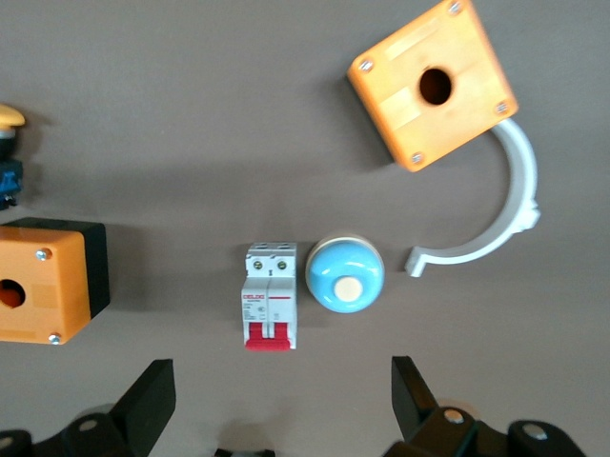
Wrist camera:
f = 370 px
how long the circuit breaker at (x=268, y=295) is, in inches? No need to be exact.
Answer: Roughly 3 in
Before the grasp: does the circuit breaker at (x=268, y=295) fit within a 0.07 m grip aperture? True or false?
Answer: True
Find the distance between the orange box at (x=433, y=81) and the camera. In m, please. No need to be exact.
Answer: Roughly 0.22 m
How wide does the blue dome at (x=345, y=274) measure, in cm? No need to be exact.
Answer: Roughly 6 cm
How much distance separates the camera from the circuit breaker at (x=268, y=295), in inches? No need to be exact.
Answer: Roughly 10 in
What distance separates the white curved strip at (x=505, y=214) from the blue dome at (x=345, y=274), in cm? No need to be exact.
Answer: Roughly 14 cm
